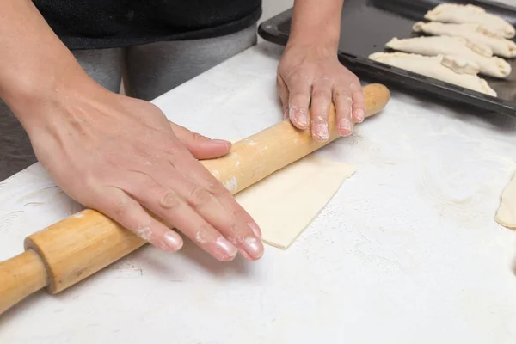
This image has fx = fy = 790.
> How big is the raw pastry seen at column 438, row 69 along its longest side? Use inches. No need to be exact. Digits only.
5
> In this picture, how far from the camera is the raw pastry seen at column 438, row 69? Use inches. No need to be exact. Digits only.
31
